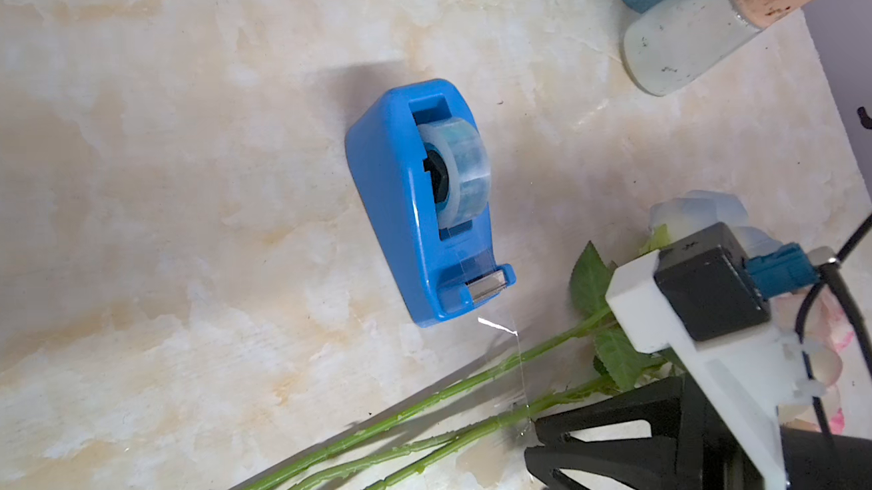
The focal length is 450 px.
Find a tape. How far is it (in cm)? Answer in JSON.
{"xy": [449, 137], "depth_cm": 21.2}
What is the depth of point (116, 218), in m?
0.21
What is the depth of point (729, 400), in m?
0.17
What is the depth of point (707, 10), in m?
0.32
